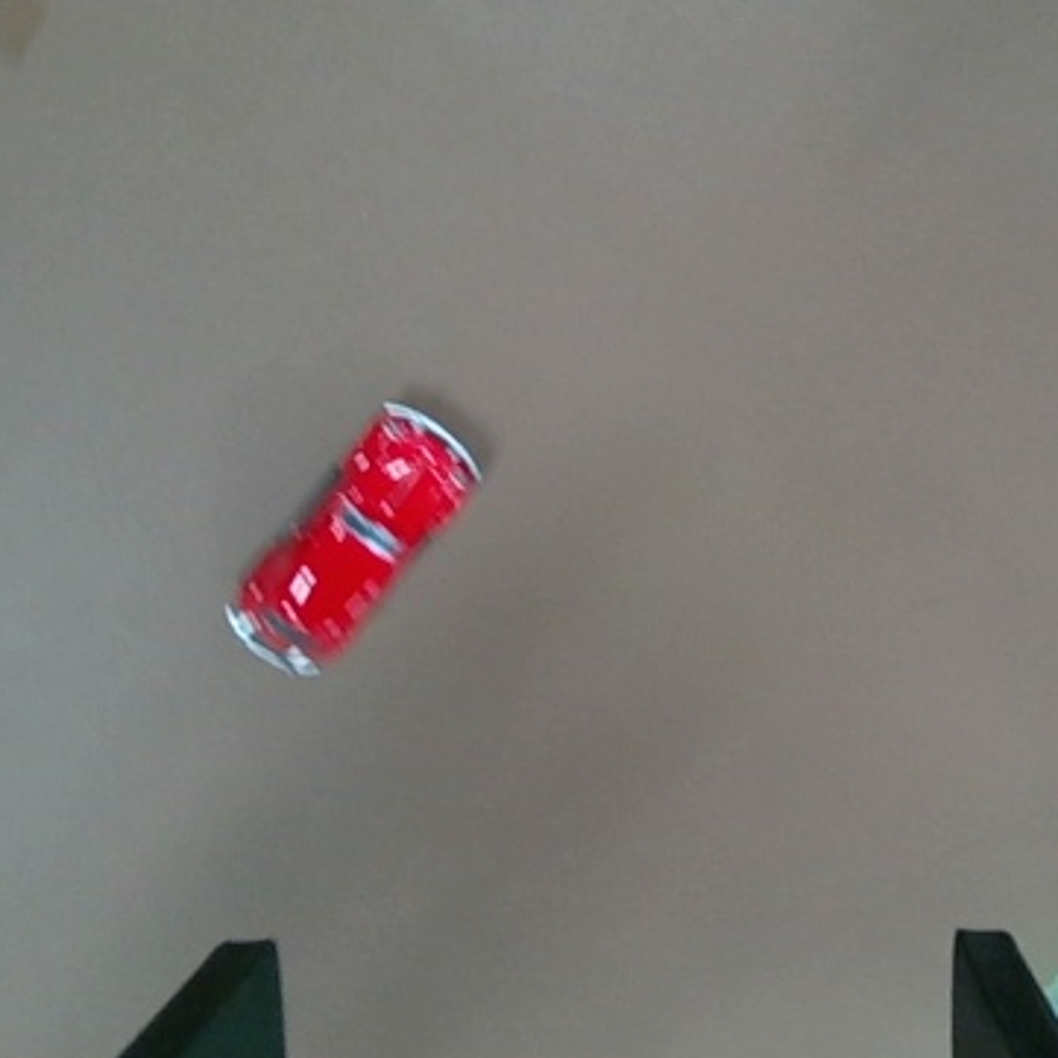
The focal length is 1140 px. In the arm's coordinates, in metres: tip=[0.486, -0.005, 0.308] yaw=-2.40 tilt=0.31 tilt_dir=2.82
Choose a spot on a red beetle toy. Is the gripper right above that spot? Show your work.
Red beetle toy: pixel (356, 543)
Where the gripper would land: (546, 419)
Offset right in the picture ≈ -0.073 m
Offset up in the picture ≈ -0.036 m
Picture right, in the arm's axes = (cos(yaw), sin(yaw)) = (cos(-2.40), sin(-2.40)) = (-0.737, -0.675)
Picture up, in the arm's axes = (-sin(yaw), cos(yaw)) = (0.675, -0.737)
Move = offset right × picture right + offset up × picture up = -0.073 × (-0.737, -0.675) + (-0.036) × (0.675, -0.737) = (0.030, 0.076) m
Goal = tip + move = (0.486, -0.005) + (0.030, 0.076) = (0.516, 0.071) m
Length of the move = √(0.030² + 0.076²) = 0.082 m
Lined up (within 0.02 m)? 0.082 ≥ 0.02, so no
